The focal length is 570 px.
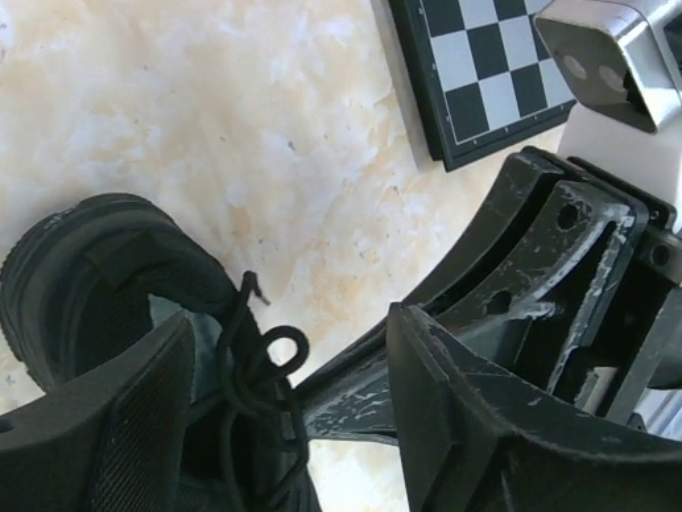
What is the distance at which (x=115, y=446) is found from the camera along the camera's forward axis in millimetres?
62

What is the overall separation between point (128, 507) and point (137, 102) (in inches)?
9.98

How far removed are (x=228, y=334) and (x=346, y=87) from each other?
21.3 centimetres

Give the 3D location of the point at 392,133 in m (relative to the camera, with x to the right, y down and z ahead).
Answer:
(0.033, -0.081, 0.383)

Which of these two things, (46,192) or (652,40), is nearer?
(652,40)

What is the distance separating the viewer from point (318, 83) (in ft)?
1.143

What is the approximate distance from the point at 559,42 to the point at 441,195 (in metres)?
0.226

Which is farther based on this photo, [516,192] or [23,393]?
[23,393]

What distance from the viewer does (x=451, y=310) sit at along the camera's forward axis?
19.3cm

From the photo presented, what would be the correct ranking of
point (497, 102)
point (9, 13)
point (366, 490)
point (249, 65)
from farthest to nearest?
point (497, 102)
point (366, 490)
point (249, 65)
point (9, 13)

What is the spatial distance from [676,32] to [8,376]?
0.282m

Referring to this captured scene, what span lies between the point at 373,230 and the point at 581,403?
0.669 ft

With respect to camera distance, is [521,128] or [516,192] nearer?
[516,192]

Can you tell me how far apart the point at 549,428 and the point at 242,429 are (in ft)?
0.476

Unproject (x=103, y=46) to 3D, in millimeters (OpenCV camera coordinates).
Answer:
(-118, -104, 273)

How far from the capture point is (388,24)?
38.1cm

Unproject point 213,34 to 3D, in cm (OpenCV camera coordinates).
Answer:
(-7.1, -12.2, 30.7)

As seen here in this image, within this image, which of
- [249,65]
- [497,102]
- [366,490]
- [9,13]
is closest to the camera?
[9,13]

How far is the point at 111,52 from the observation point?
0.275 m

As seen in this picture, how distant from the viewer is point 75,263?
0.201 meters

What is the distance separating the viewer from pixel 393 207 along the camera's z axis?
15.16 inches

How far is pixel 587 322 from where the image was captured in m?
0.184

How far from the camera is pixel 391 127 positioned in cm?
38.3
